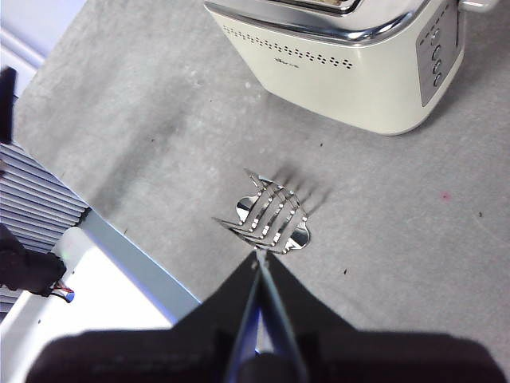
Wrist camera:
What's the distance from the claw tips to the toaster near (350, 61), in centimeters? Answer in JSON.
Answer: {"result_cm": 24.5}
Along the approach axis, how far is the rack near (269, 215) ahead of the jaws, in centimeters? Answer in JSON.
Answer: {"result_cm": 32.1}
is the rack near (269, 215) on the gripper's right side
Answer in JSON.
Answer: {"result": true}
